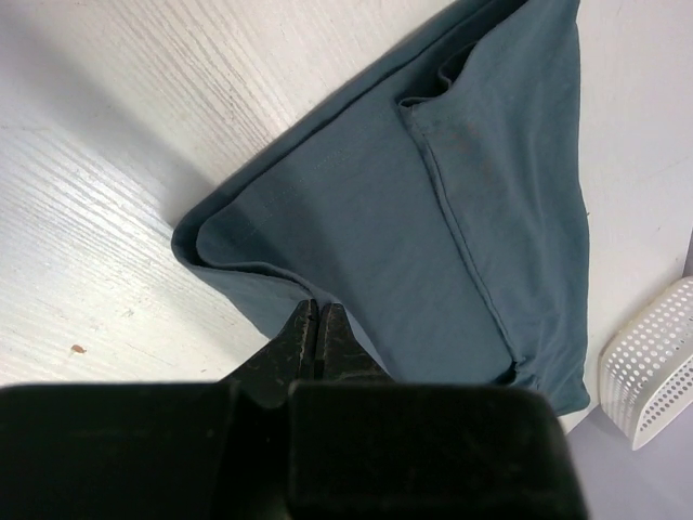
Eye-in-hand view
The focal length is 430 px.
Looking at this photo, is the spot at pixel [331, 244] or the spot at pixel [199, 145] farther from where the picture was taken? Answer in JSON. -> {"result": "spot at pixel [331, 244]"}
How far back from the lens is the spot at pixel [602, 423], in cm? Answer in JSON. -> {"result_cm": 84.5}
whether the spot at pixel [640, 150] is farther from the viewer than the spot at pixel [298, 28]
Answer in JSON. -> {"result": true}
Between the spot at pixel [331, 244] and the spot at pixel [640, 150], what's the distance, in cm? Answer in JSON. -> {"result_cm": 31.0}
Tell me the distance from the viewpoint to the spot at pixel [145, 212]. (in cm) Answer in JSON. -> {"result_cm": 19.1}
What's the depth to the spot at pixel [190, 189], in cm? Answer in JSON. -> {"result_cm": 19.5}
